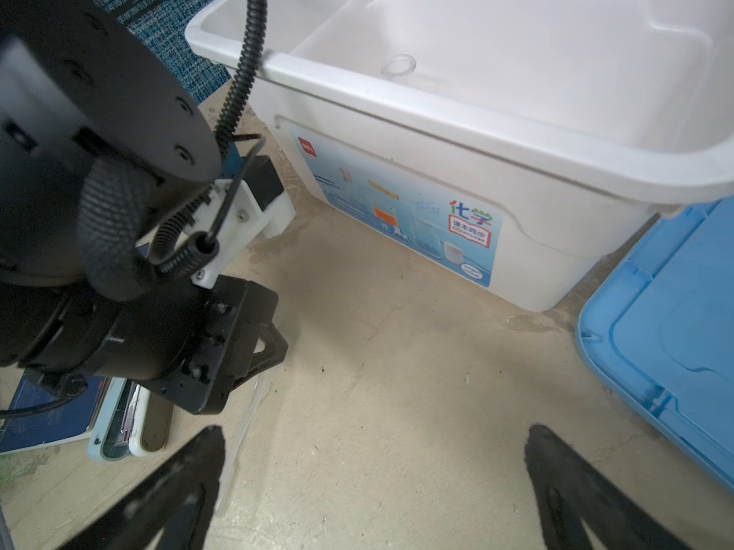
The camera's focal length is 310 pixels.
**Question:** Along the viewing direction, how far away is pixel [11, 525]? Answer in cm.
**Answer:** About 26.8 centimeters.

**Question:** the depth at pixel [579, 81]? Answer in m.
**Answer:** About 0.266 meters.

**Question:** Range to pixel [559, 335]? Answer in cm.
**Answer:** About 23.8 centimeters.

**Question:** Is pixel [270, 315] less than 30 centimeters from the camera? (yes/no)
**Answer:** Yes.

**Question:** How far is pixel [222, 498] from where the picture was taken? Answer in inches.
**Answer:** About 9.5 inches.

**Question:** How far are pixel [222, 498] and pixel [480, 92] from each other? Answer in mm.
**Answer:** About 424 millimeters.

